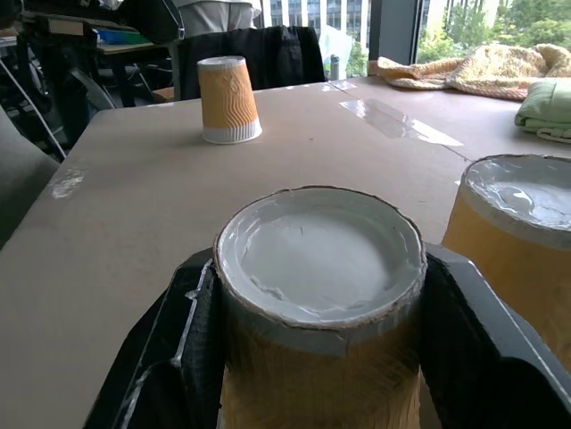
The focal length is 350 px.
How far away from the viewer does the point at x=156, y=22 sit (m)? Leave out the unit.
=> 0.197
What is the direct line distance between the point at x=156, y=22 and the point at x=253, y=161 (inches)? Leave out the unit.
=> 6.8
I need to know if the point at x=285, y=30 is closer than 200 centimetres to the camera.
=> yep
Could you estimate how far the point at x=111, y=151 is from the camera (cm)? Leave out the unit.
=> 42.1
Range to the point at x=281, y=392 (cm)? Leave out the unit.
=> 7.3
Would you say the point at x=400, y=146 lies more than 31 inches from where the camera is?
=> nope
